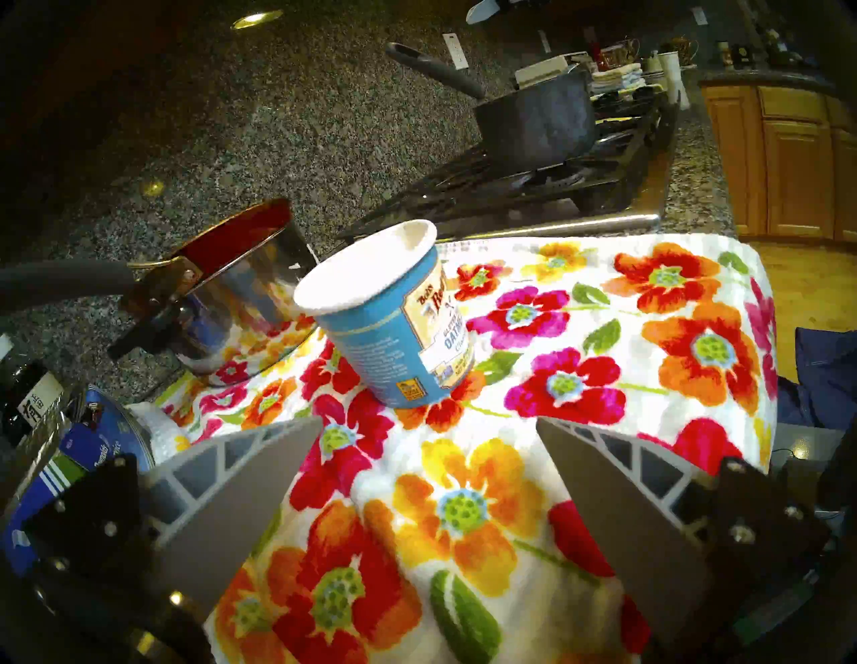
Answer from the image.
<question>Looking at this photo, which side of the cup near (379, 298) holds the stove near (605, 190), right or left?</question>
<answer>Right</answer>
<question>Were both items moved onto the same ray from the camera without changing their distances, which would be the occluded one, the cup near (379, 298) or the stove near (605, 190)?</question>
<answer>The stove</answer>
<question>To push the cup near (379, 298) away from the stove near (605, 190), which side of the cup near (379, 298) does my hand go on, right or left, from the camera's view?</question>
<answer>Right</answer>
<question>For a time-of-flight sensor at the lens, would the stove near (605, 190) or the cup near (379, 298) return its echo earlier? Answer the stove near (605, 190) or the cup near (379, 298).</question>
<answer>The cup</answer>
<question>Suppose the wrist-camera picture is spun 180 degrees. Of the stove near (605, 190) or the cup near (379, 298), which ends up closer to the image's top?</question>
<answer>The cup</answer>
